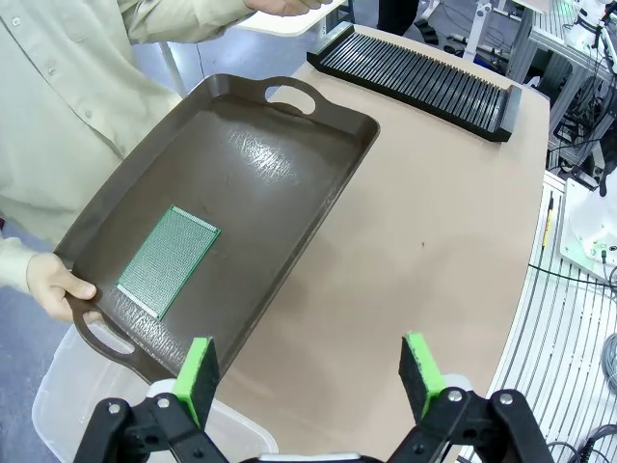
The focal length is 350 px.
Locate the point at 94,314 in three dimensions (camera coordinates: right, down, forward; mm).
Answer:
(-262, 96, 367)

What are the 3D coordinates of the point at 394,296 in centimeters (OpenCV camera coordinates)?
(12.7, 8.8, 49.6)

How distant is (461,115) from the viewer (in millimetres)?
638

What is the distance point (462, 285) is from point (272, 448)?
0.363 metres

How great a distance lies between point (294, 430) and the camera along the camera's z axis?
41.5cm

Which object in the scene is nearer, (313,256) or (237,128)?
(237,128)

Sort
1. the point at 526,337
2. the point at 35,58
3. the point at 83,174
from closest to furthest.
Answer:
the point at 35,58 < the point at 83,174 < the point at 526,337

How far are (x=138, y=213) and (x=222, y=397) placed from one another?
275 mm

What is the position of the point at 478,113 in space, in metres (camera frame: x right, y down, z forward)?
(0.357, -0.258, 0.640)

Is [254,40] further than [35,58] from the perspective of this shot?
Yes

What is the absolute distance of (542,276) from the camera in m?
0.631

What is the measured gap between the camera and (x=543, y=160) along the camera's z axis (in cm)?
60.7

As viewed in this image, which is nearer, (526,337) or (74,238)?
(74,238)

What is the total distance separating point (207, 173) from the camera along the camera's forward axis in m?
0.450

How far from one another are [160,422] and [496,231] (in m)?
0.586

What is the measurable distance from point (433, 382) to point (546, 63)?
2.080 meters

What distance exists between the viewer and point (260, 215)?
16.24 inches

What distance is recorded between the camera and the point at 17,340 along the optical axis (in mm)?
1298

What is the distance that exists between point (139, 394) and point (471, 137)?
75.0cm

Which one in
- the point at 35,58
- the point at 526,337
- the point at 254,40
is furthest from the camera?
the point at 254,40

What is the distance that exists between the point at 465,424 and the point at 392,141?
60.1cm

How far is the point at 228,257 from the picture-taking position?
39.1 cm

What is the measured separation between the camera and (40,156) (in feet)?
1.269
